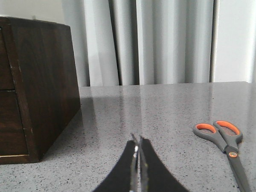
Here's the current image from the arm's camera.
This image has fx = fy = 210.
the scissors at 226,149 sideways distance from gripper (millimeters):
134 right
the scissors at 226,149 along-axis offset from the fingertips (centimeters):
16.8
